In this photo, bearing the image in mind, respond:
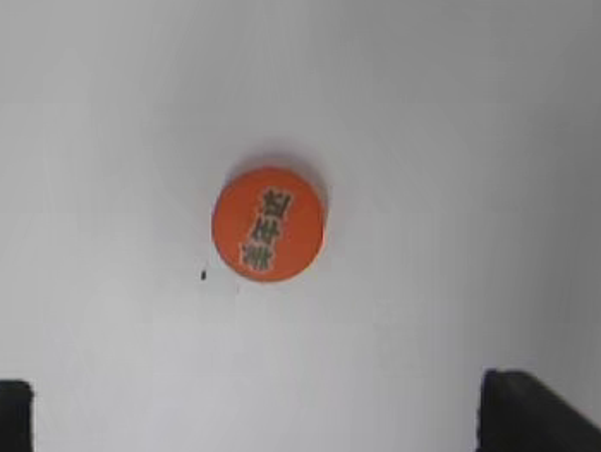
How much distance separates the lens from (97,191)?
22.0cm

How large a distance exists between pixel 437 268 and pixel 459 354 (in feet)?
0.080

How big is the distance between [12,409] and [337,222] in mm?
125

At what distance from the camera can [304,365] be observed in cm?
22.7

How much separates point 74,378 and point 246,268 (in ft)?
0.204

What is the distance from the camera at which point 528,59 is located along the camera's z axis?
0.212 metres

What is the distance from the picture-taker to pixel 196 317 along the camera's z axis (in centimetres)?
22.5

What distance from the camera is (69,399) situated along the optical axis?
0.230m

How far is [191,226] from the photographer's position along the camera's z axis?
0.221 m

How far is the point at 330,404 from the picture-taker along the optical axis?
0.229 metres

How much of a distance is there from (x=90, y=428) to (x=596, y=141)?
0.506ft

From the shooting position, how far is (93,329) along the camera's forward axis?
226 millimetres

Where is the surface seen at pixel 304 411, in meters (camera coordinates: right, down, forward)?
(0.001, 0.051, 0.230)

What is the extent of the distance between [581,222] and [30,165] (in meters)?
0.143

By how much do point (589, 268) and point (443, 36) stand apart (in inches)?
2.77

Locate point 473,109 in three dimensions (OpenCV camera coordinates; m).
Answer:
(0.043, -0.029, 0.214)

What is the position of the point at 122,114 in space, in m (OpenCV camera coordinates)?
(-0.046, -0.029, 0.216)

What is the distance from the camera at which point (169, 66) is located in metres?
0.214
